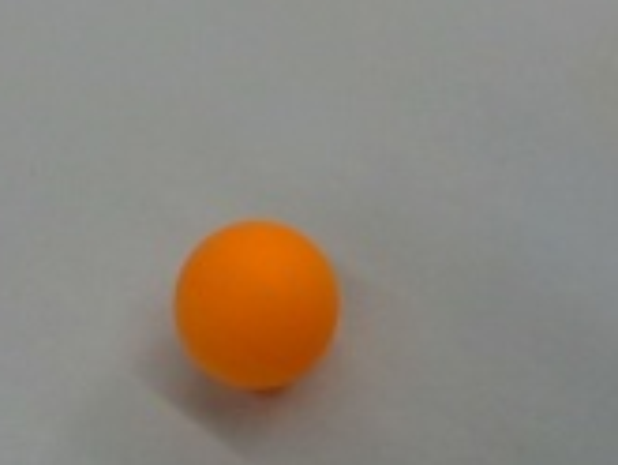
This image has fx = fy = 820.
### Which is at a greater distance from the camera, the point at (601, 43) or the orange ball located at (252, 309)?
The point at (601, 43)

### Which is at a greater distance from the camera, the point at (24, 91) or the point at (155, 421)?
The point at (24, 91)

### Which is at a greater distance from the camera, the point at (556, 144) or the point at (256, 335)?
The point at (556, 144)

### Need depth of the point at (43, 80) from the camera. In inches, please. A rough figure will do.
11 in

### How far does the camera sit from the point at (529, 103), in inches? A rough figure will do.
11 in

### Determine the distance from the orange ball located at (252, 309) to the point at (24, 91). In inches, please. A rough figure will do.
5 in

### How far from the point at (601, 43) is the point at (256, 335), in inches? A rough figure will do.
8 in

